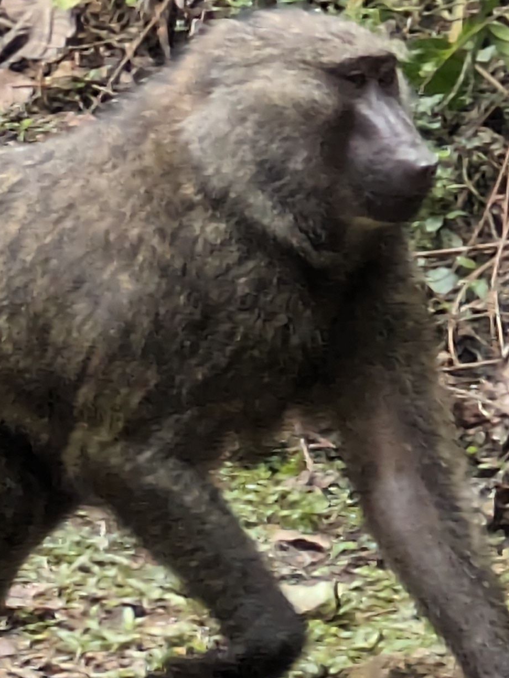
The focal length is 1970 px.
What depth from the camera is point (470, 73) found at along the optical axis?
5.76 m

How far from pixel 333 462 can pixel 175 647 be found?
113cm

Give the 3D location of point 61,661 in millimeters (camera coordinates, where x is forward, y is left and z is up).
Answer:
(4217, 413, -692)

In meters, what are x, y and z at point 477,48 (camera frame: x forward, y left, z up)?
(5.81, -0.65, 0.85)

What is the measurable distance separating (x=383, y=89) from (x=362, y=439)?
681 mm

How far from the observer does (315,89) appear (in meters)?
3.51

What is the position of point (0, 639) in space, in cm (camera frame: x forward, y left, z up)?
(433, 56, -66)

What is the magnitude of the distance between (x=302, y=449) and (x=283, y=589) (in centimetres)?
109

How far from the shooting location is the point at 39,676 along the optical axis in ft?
13.6

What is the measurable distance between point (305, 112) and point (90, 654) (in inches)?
54.4

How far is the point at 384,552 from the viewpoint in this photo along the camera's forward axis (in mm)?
3783

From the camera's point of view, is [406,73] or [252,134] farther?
[406,73]

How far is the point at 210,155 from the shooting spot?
139 inches

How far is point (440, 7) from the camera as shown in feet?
20.2

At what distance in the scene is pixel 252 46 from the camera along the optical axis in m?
3.59

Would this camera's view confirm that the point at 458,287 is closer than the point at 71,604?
No

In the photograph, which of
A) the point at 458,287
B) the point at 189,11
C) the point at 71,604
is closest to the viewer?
the point at 71,604

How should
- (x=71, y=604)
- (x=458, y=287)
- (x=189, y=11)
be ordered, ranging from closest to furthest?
(x=71, y=604)
(x=458, y=287)
(x=189, y=11)

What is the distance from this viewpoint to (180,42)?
6621mm

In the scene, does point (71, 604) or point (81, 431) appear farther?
point (71, 604)

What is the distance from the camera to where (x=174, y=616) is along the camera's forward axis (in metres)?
4.46

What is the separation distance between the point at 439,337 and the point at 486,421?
0.29 metres

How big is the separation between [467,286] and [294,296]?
202 cm
